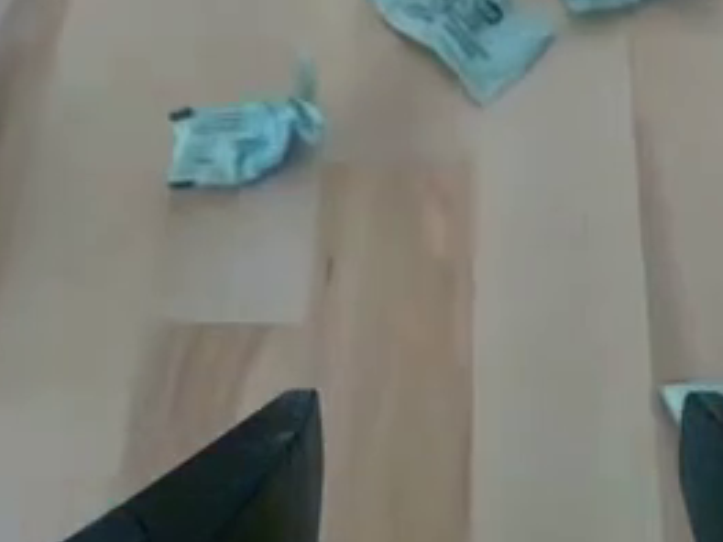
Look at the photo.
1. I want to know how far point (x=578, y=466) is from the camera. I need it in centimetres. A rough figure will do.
About 21 centimetres.
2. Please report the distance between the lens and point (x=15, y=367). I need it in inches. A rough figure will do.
About 9 inches.
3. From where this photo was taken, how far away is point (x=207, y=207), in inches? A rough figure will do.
About 10 inches.
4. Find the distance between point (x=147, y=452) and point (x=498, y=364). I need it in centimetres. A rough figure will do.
About 9 centimetres.
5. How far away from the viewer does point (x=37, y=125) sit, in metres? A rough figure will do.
About 0.27 metres.
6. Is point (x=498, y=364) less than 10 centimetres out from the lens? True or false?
False.
